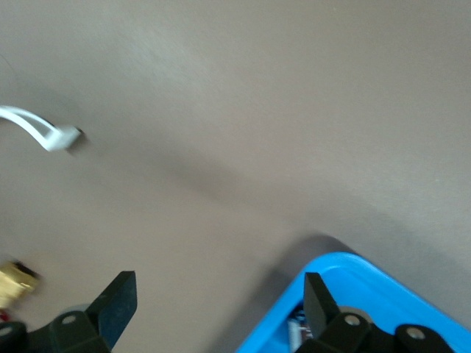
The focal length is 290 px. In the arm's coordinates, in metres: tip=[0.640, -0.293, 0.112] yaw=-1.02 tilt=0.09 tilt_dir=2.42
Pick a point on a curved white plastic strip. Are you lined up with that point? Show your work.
Curved white plastic strip: pixel (53, 137)
Going straight down, the gripper lands at: (237, 229)
Offset right in the image: about -0.163 m
Offset up in the image: about 0.092 m
Image right, in the arm's axes = (cos(yaw), sin(yaw)) = (cos(-1.02), sin(-1.02)) = (0.523, -0.852)
Image up, in the arm's axes = (-sin(yaw), cos(yaw)) = (0.852, 0.523)
Move = offset right * image right + offset up * image up = -0.163 * (0.523, -0.852) + 0.092 * (0.852, 0.523) = (-0.007, 0.187) m
Goal = tip + move = (0.640, -0.293) + (-0.007, 0.187) = (0.633, -0.106) m
Length of the move = sqrt((-0.007)^2 + 0.187^2) = 0.187 m
Lined up (within 0.02 m)? 0.187 >= 0.02, so no
